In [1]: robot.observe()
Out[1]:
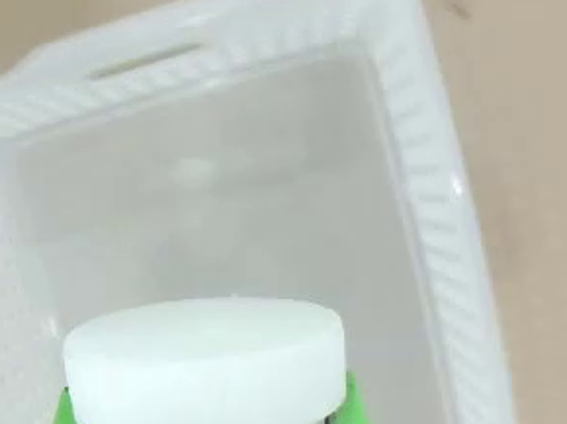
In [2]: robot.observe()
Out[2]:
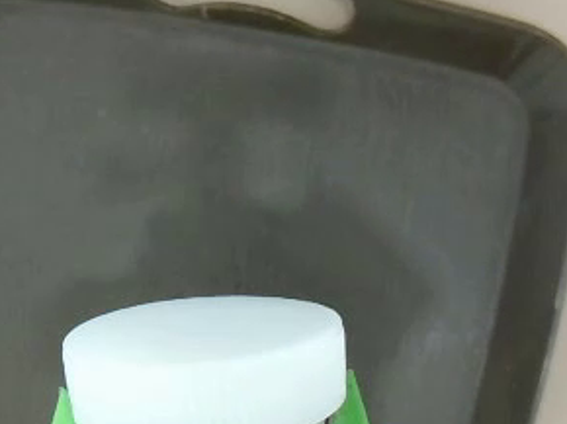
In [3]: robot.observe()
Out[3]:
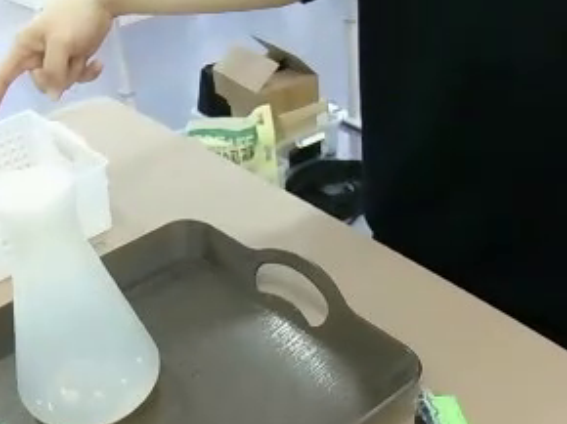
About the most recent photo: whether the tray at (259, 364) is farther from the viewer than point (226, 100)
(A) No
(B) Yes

(A)

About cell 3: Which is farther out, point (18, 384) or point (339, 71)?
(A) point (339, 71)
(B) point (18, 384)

(A)

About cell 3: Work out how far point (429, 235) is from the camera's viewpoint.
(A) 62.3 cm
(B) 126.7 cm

(A)

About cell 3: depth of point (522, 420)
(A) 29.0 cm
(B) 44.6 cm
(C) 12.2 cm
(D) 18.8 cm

(B)

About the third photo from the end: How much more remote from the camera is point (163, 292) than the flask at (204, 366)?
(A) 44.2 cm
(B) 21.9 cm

(B)

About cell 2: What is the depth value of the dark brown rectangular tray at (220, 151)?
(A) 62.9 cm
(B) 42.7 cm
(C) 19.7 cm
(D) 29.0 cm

(D)

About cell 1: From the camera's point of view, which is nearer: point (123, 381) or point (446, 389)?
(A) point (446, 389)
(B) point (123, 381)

(B)

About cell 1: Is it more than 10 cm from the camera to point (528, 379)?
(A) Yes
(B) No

(A)

